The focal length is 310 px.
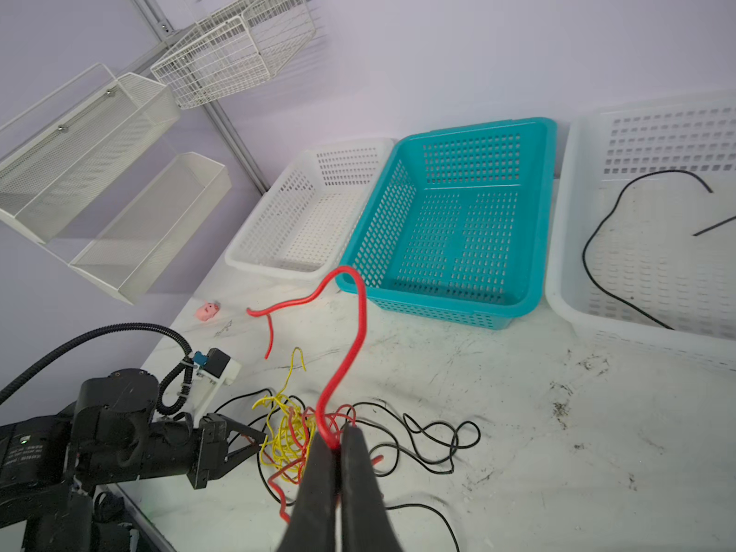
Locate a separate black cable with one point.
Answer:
(584,251)

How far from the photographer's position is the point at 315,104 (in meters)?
0.669

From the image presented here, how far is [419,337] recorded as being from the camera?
48.7cm

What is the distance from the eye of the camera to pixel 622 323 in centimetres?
31.6

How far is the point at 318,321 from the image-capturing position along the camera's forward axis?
56.3 cm

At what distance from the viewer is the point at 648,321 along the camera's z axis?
0.403m

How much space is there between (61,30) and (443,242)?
0.784 meters

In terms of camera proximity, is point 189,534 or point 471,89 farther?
point 471,89

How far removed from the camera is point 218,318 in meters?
0.658

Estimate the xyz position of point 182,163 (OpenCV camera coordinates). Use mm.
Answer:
(-441, -251, 691)

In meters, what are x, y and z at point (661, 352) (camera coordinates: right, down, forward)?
(0.319, 0.077, 0.383)

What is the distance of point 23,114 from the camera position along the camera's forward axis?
45.8cm

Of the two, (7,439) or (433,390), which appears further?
(433,390)

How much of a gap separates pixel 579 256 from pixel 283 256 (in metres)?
0.532

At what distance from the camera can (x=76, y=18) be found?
1.693ft

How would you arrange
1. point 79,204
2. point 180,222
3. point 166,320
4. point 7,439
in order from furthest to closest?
point 166,320 → point 180,222 → point 79,204 → point 7,439

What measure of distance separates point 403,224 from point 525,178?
0.219m

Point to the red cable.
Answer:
[363,318]

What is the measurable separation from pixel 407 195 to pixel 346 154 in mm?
184
